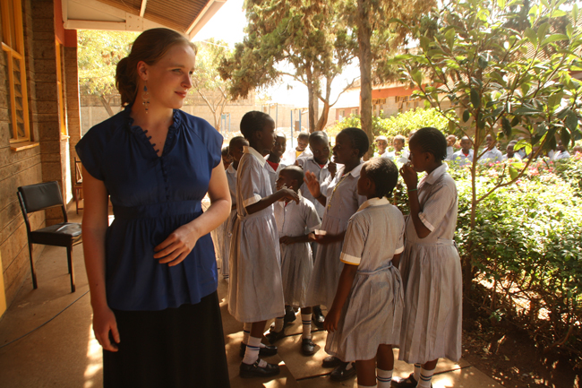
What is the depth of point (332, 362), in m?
2.912
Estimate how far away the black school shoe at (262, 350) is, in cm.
306.4
